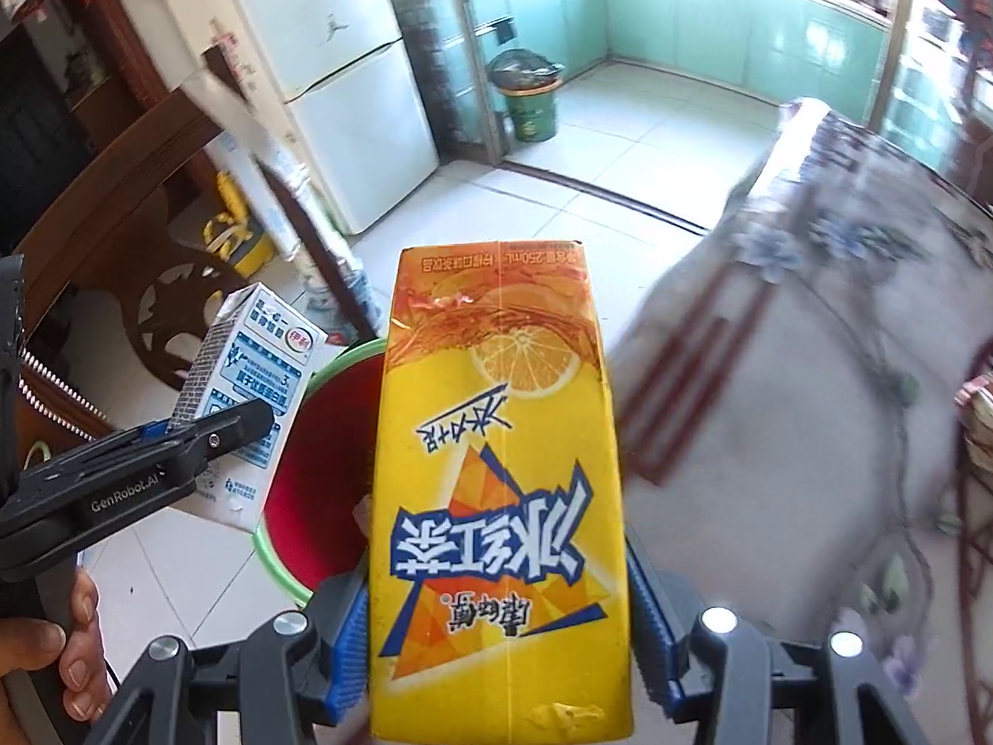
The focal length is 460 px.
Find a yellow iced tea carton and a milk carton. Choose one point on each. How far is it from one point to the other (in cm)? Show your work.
Yellow iced tea carton: at (500, 515), depth ≈ 9.5 cm
Milk carton: at (246, 391), depth ≈ 18.4 cm
Difference in the image plane ≈ 12.2 cm
Depth difference = 18.4 - 9.5 = 8.9 cm
Distance = √(difference in the image plane² + depth difference²) = √(12.2² + 8.9²) = 15.1 cm
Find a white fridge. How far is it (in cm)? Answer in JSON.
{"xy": [354, 94], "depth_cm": 114.6}
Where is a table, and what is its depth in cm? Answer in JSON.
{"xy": [840, 413], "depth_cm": 22.6}
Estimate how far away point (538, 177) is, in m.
1.538
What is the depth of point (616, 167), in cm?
150.8
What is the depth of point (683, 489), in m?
0.225
